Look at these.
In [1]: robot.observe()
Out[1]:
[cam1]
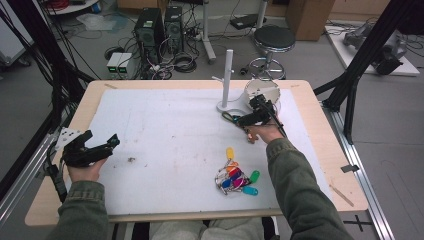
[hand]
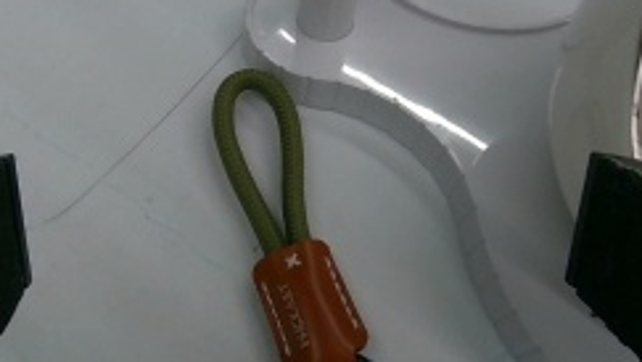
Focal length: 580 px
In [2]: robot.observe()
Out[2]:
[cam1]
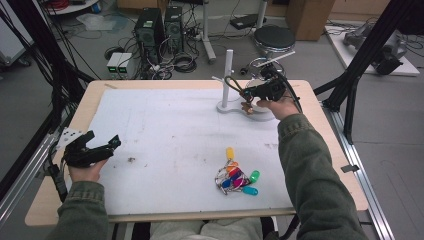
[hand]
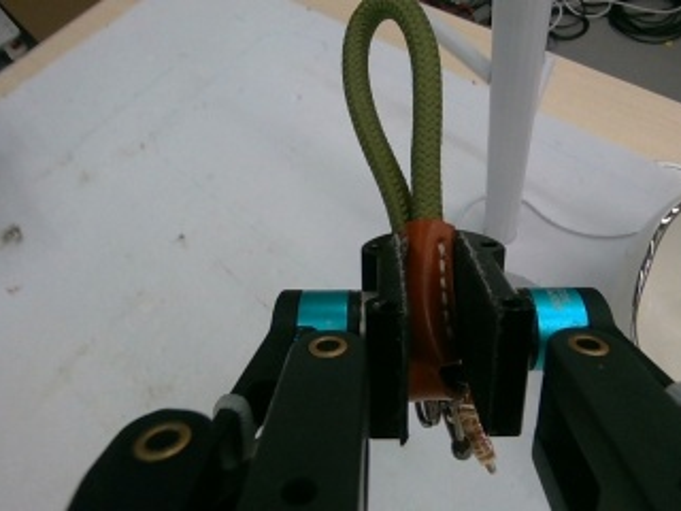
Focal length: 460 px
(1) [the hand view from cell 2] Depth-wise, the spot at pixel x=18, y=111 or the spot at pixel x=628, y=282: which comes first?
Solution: The closer one is the spot at pixel x=628, y=282.
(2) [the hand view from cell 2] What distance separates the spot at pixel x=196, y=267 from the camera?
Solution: Approximately 0.346 m.
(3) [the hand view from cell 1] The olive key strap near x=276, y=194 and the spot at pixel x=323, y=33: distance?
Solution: ~0.058 m
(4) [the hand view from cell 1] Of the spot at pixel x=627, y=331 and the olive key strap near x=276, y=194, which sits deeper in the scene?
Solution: The olive key strap near x=276, y=194 is further away.
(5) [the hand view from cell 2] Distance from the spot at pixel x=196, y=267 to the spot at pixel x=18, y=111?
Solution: I'd say 0.300 m.
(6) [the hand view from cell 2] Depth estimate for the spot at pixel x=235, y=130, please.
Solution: Looks like 0.404 m.
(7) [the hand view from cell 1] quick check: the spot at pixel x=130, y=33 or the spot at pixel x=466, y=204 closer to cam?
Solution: Should be the spot at pixel x=466, y=204.
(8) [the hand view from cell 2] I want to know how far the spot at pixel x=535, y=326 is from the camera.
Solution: 0.077 m.
